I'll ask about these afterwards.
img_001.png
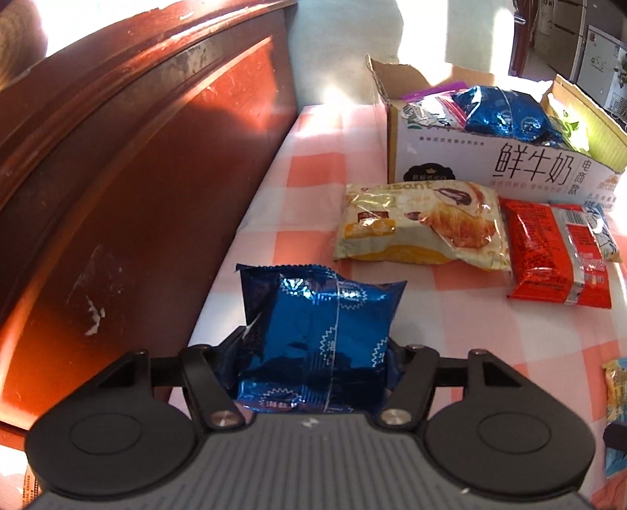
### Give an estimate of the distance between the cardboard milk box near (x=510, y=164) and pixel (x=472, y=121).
Roughly 48 millimetres

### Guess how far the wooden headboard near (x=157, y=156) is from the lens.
Roughly 130 millimetres

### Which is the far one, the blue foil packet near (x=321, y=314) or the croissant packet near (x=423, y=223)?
The croissant packet

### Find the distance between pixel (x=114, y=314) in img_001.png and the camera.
Roughly 112 millimetres

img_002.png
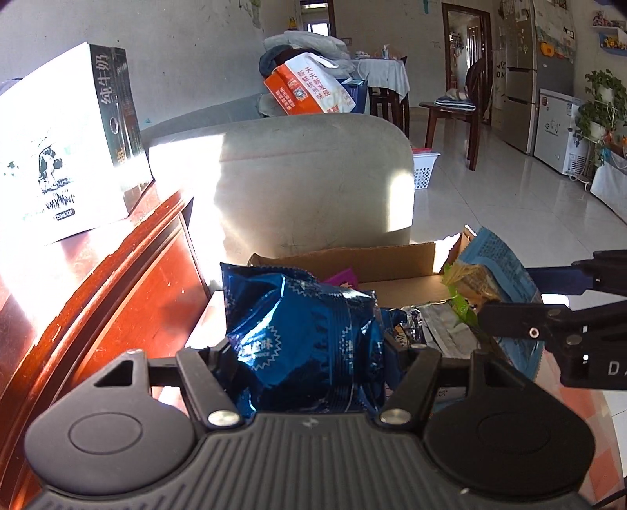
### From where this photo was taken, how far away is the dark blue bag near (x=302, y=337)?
Roughly 101 millimetres

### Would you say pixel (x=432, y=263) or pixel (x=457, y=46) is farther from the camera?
Pixel (x=457, y=46)

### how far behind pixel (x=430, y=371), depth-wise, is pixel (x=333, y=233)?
Roughly 296 millimetres

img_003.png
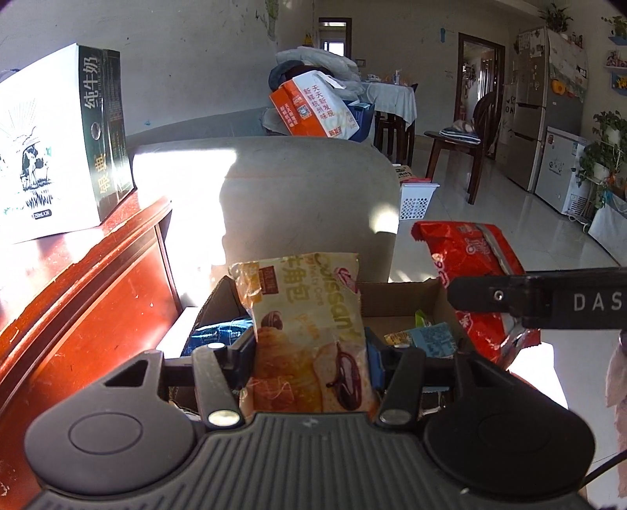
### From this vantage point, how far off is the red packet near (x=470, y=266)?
Roughly 139 millimetres

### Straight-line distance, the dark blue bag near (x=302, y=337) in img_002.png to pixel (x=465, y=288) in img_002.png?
Roughly 98 millimetres

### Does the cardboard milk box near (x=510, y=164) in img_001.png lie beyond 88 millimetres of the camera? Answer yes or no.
Yes

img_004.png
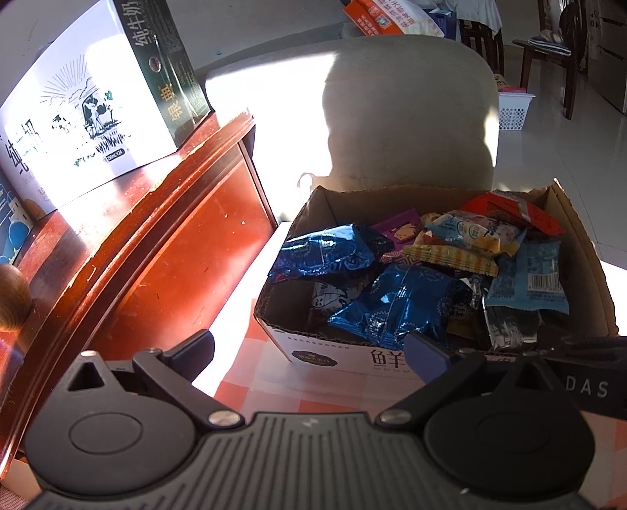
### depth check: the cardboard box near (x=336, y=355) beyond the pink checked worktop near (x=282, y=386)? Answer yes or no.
No

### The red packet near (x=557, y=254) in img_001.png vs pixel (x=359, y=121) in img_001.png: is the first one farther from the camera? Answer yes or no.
No

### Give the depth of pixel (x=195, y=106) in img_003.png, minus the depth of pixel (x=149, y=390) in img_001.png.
873 millimetres

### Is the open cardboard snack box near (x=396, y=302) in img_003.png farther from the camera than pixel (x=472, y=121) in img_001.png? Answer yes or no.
Yes

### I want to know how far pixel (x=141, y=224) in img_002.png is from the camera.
Roughly 254 millimetres

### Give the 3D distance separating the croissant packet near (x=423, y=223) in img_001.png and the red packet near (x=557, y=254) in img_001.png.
Roughly 101 millimetres

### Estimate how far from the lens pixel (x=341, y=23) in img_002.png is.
Roughly 3257 millimetres

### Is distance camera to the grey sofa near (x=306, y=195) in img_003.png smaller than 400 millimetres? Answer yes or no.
Yes

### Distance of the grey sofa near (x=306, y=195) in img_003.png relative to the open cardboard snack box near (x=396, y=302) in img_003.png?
Roughly 178 millimetres

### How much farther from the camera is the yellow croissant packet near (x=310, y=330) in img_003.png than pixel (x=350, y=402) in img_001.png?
24 millimetres

